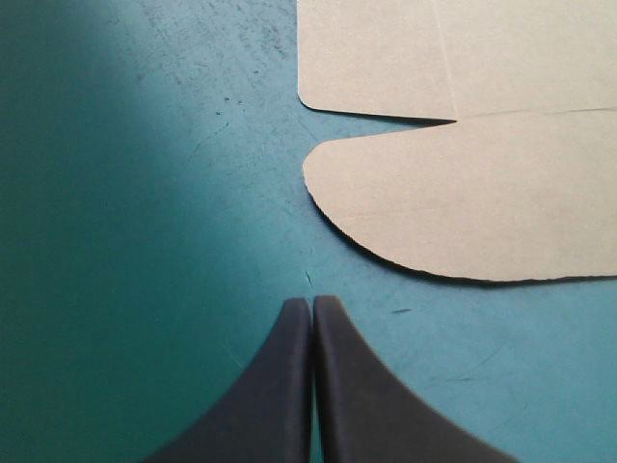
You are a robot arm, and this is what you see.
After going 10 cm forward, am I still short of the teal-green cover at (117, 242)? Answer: yes
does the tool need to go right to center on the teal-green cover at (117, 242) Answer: no
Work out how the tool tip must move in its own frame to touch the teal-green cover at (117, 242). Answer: 11.5 cm left, 5.2 cm down and 16.7 cm forward
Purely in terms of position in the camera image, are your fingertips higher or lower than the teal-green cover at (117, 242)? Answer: lower
